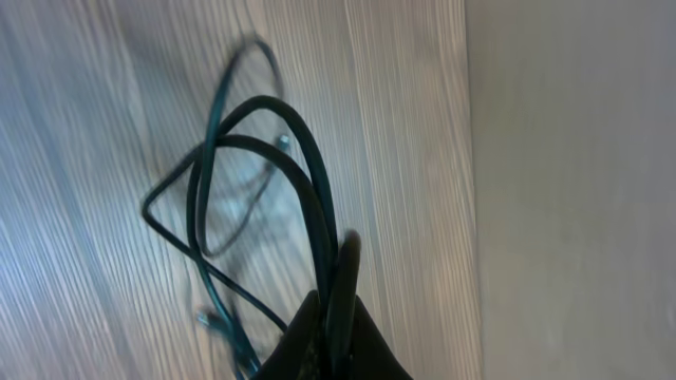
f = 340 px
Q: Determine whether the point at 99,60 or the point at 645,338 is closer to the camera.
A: The point at 99,60
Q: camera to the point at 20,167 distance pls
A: Approx. 270 mm
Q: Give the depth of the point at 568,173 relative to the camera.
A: Approx. 363 mm
